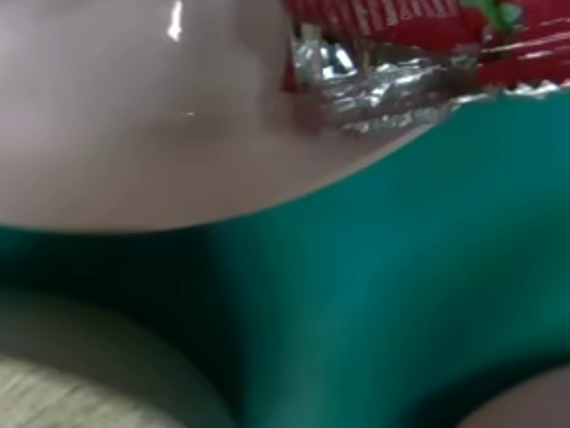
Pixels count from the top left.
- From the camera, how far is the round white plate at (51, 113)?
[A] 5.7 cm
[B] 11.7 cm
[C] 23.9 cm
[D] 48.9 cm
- [B] 11.7 cm
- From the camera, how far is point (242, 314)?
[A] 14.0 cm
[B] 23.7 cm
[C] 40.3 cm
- [A] 14.0 cm
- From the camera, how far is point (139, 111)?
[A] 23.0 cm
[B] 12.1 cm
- [B] 12.1 cm
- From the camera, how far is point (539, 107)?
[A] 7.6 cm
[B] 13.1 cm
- [B] 13.1 cm
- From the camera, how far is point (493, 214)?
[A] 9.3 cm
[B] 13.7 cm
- [B] 13.7 cm
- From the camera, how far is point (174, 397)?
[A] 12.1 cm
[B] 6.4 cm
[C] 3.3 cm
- [A] 12.1 cm
